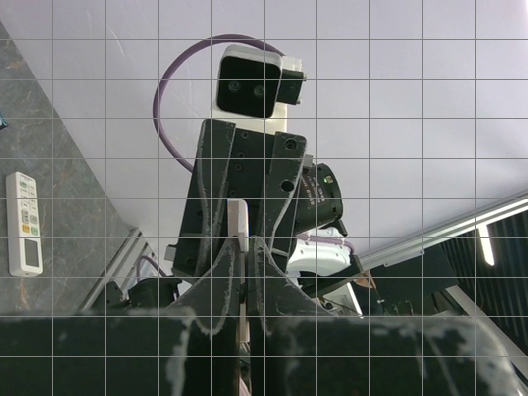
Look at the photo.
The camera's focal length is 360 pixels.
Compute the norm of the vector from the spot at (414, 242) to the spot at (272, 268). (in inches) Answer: 32.9 in.
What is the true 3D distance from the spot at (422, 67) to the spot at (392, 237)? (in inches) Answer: 15.3 in.
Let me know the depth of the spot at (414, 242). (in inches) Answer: 33.9 in.
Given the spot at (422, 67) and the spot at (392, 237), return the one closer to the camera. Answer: The spot at (422, 67).
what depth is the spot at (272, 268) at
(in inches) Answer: 4.2 in.
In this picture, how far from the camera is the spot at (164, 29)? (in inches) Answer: 26.7 in.
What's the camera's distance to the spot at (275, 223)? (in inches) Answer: 7.5 in.
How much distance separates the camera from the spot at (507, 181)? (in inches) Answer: 32.9 in.
